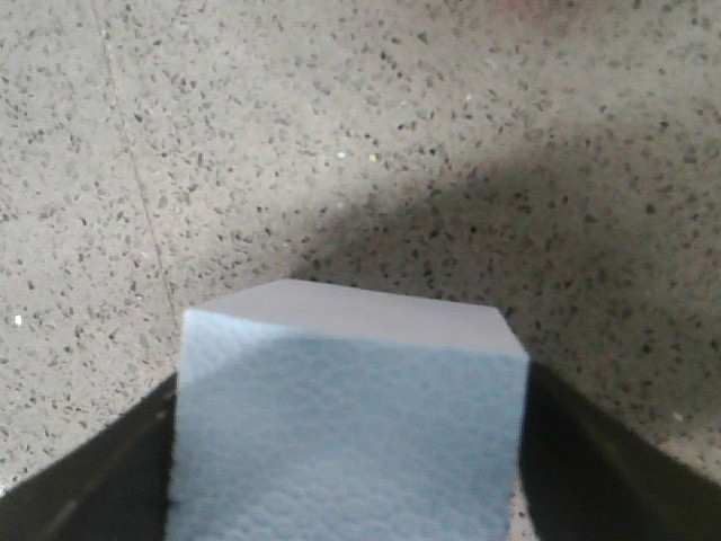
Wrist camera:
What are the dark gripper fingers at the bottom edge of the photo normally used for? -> They are used for grasping and holding objects.
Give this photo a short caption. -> Pale blue block above a speckled floor
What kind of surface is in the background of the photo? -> A grey speckled floor
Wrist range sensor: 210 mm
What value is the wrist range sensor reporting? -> The wrist range sensor is reporting 210 mm.
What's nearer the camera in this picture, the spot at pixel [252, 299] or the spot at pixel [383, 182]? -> The spot at pixel [252, 299]
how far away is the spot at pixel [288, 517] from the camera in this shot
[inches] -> 3.7 inches
